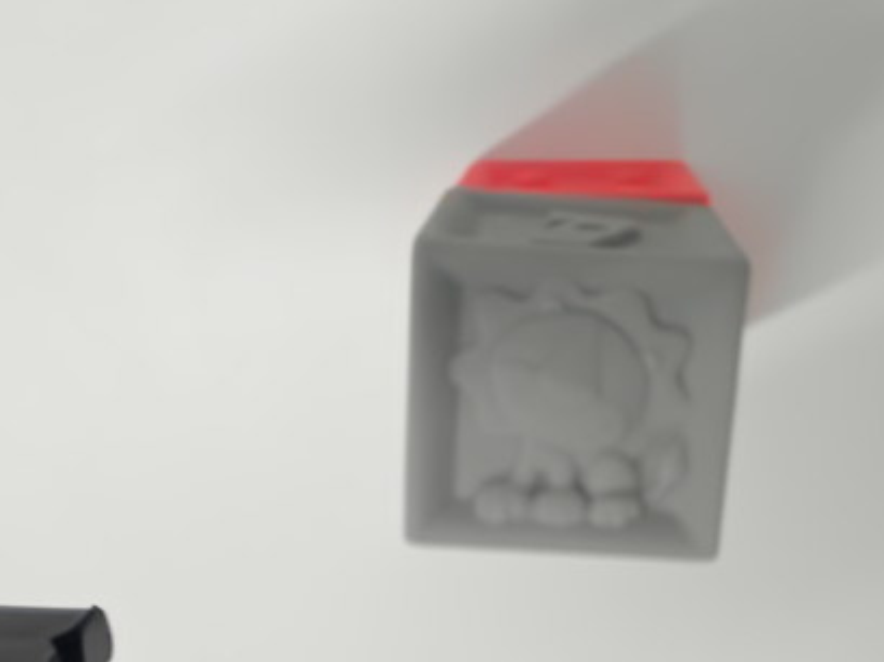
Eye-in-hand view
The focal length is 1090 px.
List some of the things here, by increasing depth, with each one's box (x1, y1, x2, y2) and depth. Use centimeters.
gray toy block: [406, 188, 748, 558]; 18.1 cm
red block: [460, 160, 709, 206]; 25.9 cm

